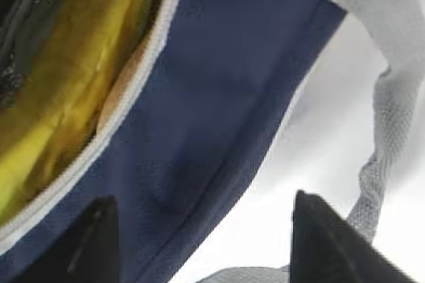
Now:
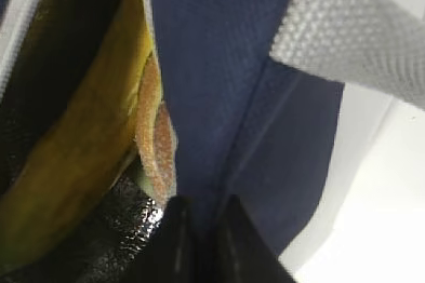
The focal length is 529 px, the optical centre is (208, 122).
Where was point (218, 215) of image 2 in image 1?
on the gripper
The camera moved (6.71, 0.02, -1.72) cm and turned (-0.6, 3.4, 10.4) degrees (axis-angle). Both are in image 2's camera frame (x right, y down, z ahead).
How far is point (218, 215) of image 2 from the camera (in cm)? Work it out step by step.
In image 1: it moves with the camera, so can't triangulate
Depth by eye ≈ 10.6 cm
